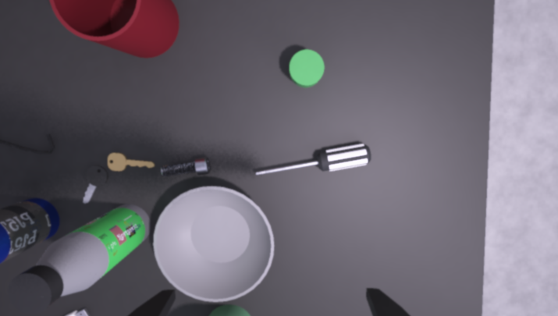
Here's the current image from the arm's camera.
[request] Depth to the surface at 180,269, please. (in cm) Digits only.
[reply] 37.6
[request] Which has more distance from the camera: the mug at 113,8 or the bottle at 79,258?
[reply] mug
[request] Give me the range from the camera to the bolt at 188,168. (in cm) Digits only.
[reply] 36.8
